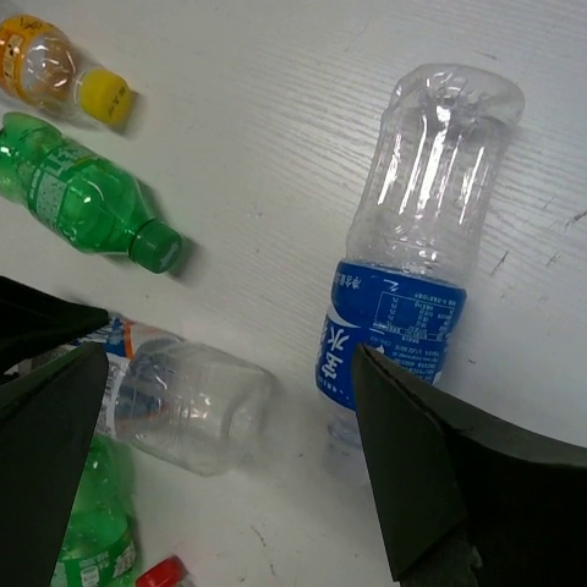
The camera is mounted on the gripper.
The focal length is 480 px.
Would the yellow-capped bottle seen at (7, 48) be too far away for the gripper fingertips to reach if they can move at most 100 mm in a straight line? Write 1 for yes and 0 for no.
Answer: 1
From the camera's view, does the blue-labelled bottle seen at (450, 116) sit left or right of the gripper?
Answer: Right.
For the green bottle seen at (75, 192) to end up at the blue-labelled bottle seen at (450, 116), does it shift right or left?
Answer: Right.
